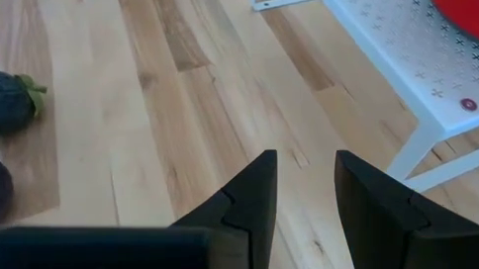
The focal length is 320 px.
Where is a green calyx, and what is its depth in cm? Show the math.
Pixel: (37, 90)
Opposite edges: (27, 75), (43, 108)
Size in the image = sqrt((43 - 27)^2 + (108 - 75)^2) = 37 px
Actual size: about 3.5 cm
Depth = focal length * actual size / size in the image = 320 * 3.5 / 37 = 30.3 cm
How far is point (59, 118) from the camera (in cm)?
32.3
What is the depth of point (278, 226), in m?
0.27
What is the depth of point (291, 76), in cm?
37.7
